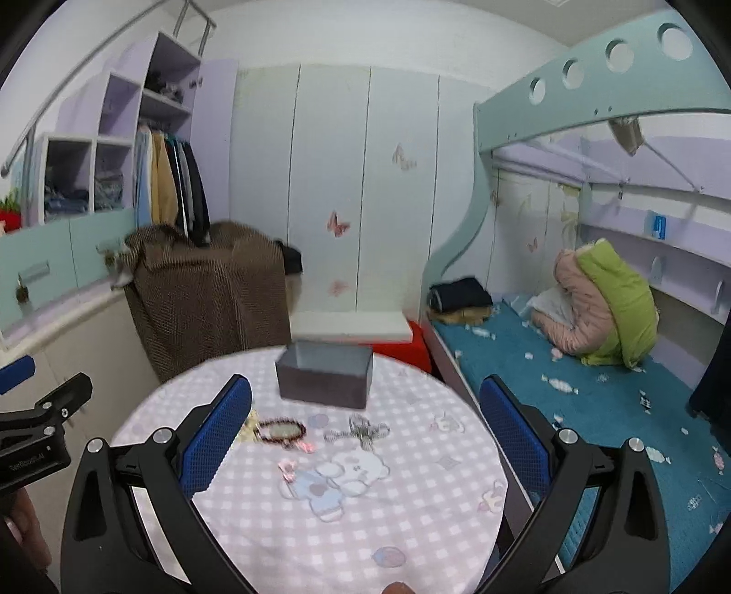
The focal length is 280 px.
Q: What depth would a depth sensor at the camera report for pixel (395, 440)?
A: 0.352 m
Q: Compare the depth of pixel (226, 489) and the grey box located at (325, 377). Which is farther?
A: the grey box located at (325, 377)
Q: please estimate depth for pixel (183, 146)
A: 1.059 m
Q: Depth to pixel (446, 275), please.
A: 1.594 m
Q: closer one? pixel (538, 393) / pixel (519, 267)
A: pixel (538, 393)
